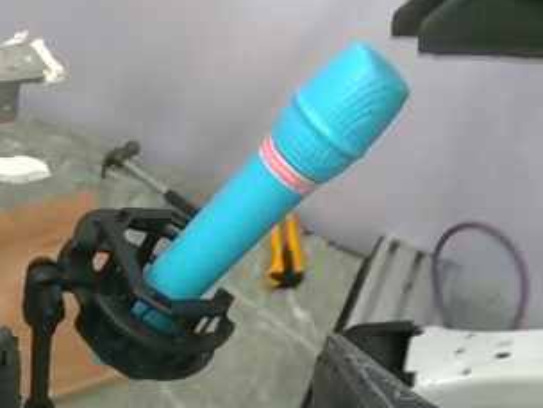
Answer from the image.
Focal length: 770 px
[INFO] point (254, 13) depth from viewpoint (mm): 770
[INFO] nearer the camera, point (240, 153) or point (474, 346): point (474, 346)
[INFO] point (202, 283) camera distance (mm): 404
